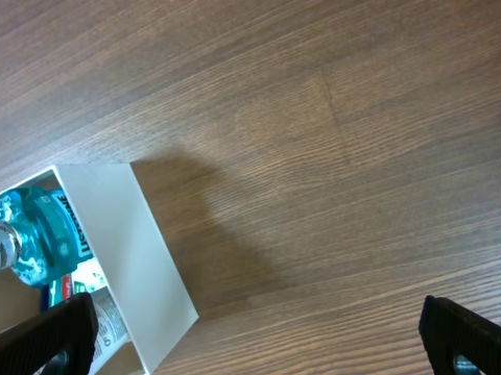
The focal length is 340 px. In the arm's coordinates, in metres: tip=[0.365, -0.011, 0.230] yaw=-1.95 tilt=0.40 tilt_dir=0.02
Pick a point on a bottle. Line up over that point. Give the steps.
Bottle: at (30, 240)
Where the gripper would land: (308, 206)
Error right in the picture: about -0.185 m
Error up in the picture: about -0.012 m
Picture right, in the arm's axes = (cos(yaw), sin(yaw)) = (cos(-1.95), sin(-1.95)) = (-0.370, -0.929)
Picture up, in the arm's axes = (-sin(yaw), cos(yaw)) = (0.929, -0.370)
Move = error right * picture right + error up * picture up = -0.185 * (-0.370, -0.929) + (-0.012) * (0.929, -0.370) = (0.057, 0.176) m
Goal = tip + move = (0.365, -0.011) + (0.057, 0.176) = (0.422, 0.165) m
Length of the move = sqrt(0.057^2 + 0.176^2) = 0.185 m
Lined up before moving (within 0.02 m)? 0.185 >= 0.02, so no
